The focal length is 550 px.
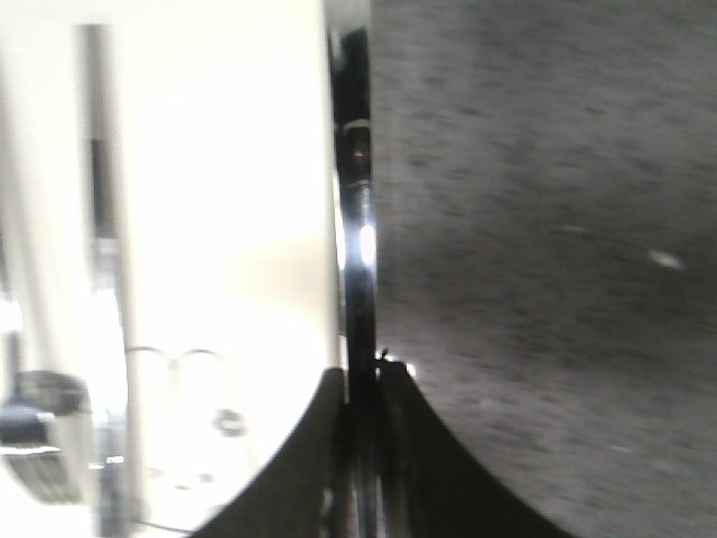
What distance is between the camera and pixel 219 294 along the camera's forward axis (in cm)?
20.4

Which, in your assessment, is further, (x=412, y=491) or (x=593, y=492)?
(x=593, y=492)

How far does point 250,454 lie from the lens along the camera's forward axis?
0.680 feet

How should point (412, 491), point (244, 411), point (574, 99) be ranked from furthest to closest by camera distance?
point (244, 411)
point (574, 99)
point (412, 491)

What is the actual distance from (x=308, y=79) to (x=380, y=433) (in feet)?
0.457

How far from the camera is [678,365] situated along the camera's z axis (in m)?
0.186

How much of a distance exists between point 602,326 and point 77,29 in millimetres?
212

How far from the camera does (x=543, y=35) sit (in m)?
0.183

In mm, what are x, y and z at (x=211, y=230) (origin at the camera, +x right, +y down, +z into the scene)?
(-53, -9, 202)

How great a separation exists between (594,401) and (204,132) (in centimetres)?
16.6

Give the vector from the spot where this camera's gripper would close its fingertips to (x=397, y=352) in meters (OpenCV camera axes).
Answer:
(0.012, 0.003, 0.082)

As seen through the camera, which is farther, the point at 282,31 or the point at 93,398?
the point at 93,398

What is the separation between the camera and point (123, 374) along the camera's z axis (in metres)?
0.211

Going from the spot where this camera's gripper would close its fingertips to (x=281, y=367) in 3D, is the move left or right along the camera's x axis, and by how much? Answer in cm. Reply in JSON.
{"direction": "left", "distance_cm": 3.0}

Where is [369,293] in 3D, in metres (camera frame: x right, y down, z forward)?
(0.003, 0.008, 0.121)

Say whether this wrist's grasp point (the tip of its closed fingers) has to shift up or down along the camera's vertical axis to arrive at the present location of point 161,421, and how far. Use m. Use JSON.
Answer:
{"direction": "down", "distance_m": 0.031}

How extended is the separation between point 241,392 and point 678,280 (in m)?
0.157

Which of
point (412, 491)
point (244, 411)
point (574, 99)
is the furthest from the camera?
point (244, 411)

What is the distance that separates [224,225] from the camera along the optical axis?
20.1 cm

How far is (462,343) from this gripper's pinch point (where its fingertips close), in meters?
0.086

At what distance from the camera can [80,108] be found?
0.668 feet

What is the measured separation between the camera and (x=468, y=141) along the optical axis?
18.9 centimetres

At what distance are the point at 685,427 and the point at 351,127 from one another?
0.159 m

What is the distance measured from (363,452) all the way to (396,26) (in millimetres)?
150

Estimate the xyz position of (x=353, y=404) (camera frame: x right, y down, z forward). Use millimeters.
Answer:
(0, 26, 95)

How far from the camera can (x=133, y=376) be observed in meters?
0.211

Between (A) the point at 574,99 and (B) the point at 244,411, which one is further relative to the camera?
(B) the point at 244,411
